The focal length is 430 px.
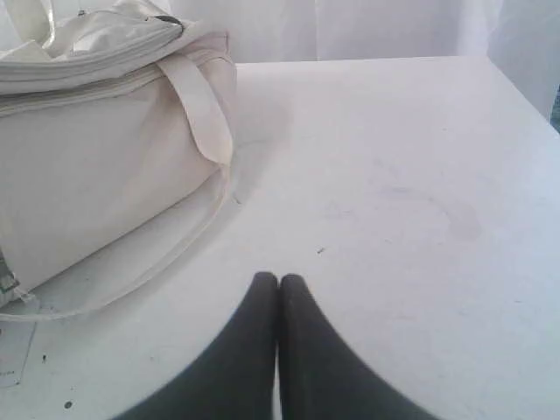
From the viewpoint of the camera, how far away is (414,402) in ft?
0.82

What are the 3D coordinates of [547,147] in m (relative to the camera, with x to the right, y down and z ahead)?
(0.283, -0.047, 0.459)

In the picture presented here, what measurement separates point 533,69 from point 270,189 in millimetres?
534

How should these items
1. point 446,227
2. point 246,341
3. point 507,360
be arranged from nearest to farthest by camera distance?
1. point 246,341
2. point 507,360
3. point 446,227

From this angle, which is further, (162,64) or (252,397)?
(162,64)

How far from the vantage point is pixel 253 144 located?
1.656ft

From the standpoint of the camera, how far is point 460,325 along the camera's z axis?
29.1 cm

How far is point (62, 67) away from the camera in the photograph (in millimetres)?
318

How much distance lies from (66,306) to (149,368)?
93 millimetres

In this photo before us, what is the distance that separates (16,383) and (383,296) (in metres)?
0.25

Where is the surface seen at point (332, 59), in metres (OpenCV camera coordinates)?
(0.094, -0.232, 0.753)

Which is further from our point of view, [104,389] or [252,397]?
[104,389]

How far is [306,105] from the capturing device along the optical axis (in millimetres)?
580

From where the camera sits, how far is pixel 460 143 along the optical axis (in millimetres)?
478

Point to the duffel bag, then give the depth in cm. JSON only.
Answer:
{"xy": [97, 157], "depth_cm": 34.1}

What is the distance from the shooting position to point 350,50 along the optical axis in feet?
2.43

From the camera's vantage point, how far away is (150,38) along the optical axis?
15.28 inches

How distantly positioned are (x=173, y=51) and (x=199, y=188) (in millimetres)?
134
